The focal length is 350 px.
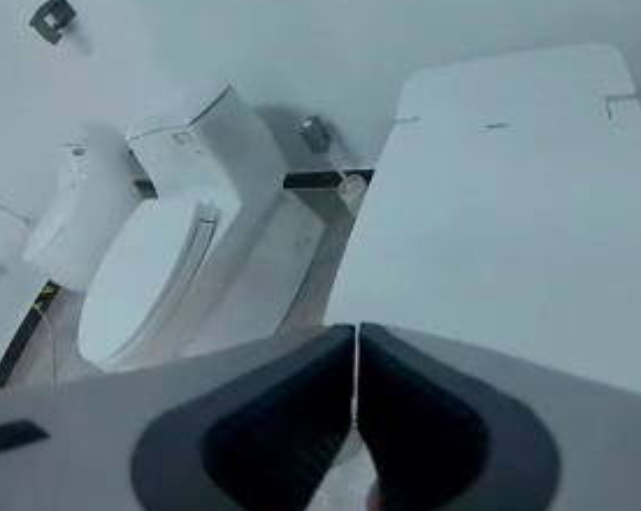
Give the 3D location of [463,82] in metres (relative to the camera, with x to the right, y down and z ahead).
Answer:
(0.260, -0.303, 0.543)

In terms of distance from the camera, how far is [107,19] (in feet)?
3.03

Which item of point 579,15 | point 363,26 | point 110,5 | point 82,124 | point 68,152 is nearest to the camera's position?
point 579,15

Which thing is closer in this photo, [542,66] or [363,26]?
[542,66]

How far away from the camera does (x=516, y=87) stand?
47.5cm

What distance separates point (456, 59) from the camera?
0.64 metres

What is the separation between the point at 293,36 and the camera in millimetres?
749

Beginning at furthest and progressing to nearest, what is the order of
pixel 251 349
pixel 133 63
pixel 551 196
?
pixel 133 63 > pixel 551 196 > pixel 251 349

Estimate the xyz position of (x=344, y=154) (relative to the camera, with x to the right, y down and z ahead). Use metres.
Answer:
(0.077, -0.322, 1.092)

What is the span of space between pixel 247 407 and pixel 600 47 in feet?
2.27

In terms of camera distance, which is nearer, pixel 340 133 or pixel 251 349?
pixel 251 349

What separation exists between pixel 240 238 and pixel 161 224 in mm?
210

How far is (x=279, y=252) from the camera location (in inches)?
42.67

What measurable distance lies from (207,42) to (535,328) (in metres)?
1.03

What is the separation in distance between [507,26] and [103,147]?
5.947ft

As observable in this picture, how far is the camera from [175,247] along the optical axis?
0.81 m

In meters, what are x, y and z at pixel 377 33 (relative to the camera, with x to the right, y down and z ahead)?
(0.123, -0.487, 0.661)

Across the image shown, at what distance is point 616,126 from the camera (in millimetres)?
359

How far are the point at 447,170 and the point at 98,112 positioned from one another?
1782 mm

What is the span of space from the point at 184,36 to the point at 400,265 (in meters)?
0.94

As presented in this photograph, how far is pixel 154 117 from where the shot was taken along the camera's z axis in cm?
81.4

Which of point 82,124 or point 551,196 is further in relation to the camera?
point 82,124

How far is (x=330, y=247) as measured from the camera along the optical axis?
1184 millimetres
